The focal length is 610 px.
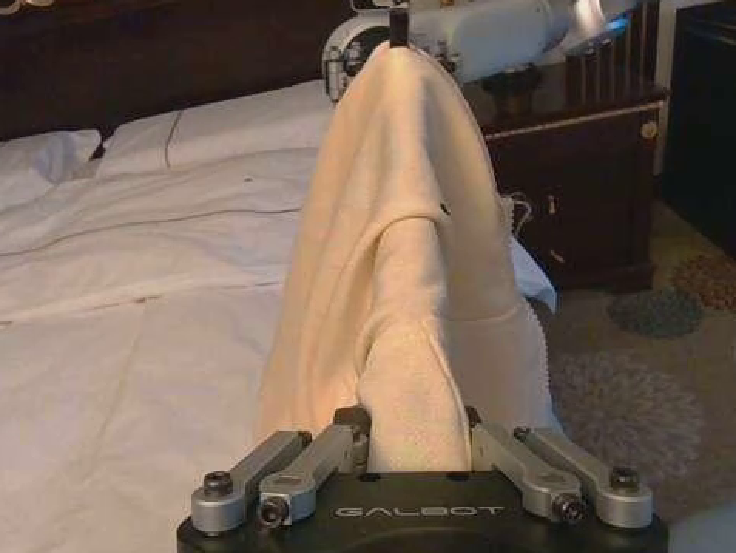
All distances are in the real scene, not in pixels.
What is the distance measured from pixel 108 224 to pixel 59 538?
2.239 ft

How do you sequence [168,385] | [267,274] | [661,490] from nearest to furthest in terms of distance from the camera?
[168,385], [267,274], [661,490]

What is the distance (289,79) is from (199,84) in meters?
0.280

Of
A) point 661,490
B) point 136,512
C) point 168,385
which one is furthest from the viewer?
point 661,490

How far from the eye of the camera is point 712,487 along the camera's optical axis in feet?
4.125

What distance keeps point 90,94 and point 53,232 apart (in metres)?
0.866

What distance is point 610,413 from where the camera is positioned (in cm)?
146.7

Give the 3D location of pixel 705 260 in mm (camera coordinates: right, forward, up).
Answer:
(1062, 1901, 51)

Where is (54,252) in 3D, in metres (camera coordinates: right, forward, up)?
(-0.590, 1.143, 0.045)

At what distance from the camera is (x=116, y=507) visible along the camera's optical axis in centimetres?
67.6

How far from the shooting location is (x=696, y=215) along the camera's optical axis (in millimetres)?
2031

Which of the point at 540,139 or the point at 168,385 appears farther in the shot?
the point at 540,139

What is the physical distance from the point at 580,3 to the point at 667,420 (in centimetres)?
105.6

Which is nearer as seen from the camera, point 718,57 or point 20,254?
point 20,254

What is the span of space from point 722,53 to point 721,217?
490 mm

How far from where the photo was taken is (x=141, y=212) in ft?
3.973

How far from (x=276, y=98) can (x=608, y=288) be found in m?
1.143

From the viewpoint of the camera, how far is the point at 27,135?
1.945 meters

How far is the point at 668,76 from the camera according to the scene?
6.685 ft

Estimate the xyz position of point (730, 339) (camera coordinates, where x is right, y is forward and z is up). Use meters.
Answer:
(0.958, 1.595, -0.165)

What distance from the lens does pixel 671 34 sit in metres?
1.978

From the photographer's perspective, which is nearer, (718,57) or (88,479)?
(88,479)

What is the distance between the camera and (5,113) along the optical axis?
74.94 inches
